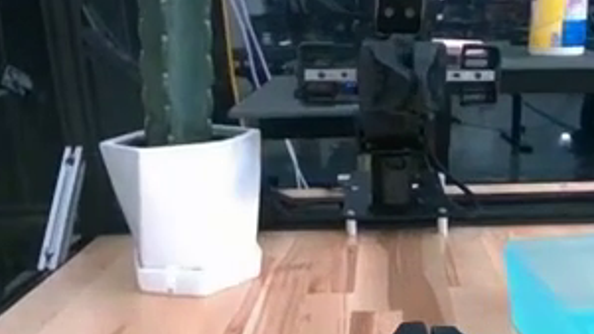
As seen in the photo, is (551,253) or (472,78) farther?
(472,78)

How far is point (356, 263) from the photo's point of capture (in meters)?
0.666

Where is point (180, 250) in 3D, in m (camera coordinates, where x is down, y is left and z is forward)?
(0.079, 0.107, 0.611)

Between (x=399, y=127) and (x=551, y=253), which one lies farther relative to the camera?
(x=399, y=127)

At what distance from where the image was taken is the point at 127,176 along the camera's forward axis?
0.612m

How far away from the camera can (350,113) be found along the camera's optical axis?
4.194 feet

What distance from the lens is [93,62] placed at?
0.779 metres

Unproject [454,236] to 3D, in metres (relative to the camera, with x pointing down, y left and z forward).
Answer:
(0.080, -0.185, 0.725)

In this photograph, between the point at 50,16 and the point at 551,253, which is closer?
the point at 551,253

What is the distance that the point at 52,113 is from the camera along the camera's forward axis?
0.787 m

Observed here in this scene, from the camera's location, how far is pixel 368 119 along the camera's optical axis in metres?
0.731

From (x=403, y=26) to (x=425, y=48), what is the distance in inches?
2.28

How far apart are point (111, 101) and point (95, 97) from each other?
0.061 feet

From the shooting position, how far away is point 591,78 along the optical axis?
121.3 cm

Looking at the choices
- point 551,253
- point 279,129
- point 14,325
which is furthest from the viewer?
point 279,129

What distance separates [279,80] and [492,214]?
1095 millimetres

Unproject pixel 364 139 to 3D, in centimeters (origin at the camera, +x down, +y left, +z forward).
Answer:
(-3.2, -8.2, 76.3)

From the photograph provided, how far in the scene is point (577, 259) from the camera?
511 mm

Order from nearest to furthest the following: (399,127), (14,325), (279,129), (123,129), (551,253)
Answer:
(551,253) < (14,325) < (399,127) < (123,129) < (279,129)

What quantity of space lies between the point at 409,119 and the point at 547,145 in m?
3.271

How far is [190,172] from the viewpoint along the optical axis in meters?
0.593

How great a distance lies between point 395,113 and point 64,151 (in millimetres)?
393

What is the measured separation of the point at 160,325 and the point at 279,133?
78.8 cm
